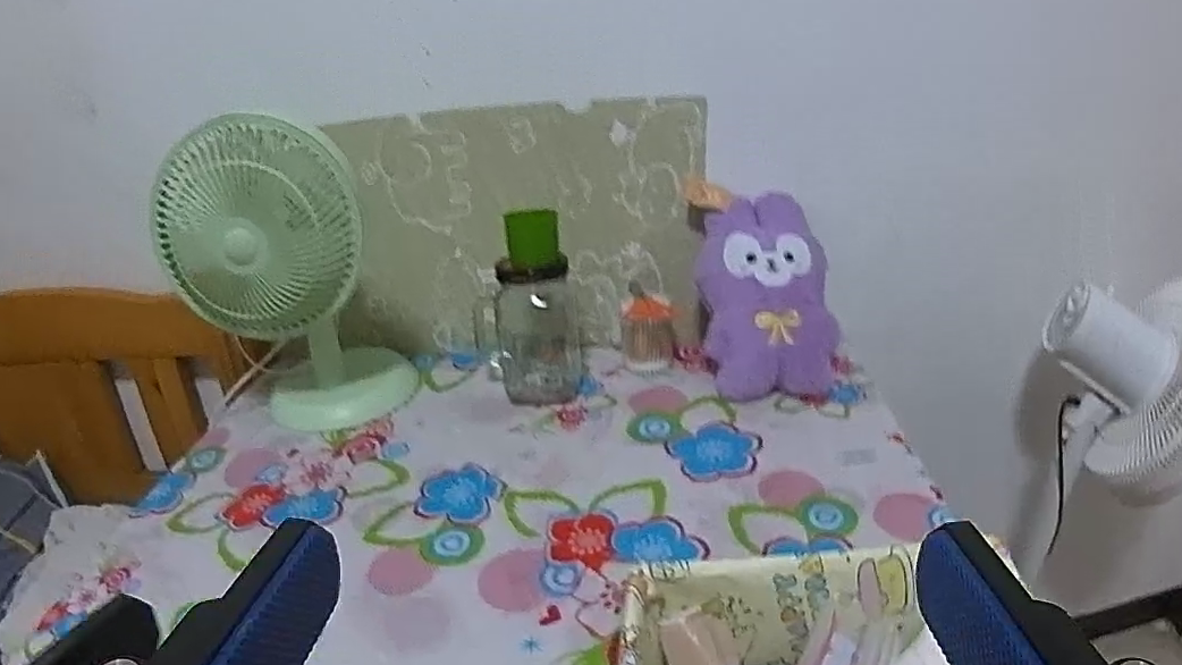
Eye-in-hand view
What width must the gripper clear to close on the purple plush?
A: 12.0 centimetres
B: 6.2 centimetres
A
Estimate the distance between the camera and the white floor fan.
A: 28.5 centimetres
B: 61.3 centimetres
B
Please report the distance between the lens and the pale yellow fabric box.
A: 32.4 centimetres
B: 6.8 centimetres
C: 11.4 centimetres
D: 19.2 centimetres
A
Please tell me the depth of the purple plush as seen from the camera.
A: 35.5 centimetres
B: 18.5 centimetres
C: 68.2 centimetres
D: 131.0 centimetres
C
